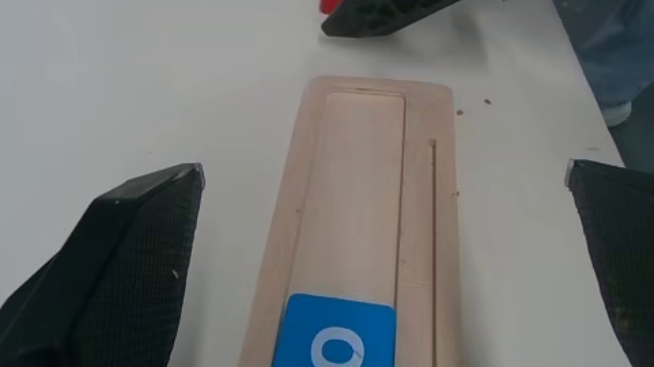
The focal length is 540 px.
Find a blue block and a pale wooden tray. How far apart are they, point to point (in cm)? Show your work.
Blue block: pixel (336, 344), depth ≈ 13.1 cm
Pale wooden tray: pixel (363, 222), depth ≈ 16.5 cm
Offset across the image ≈ 2.6 cm
Depth offset = 16.5 − 13.1 = 3.4 cm
Total distance = √(offset across the image² + depth offset²) = √(2.6² + 3.4²) = 4.3 cm
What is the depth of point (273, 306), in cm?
14.4
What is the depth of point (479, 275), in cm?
15.6
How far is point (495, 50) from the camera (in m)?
0.231
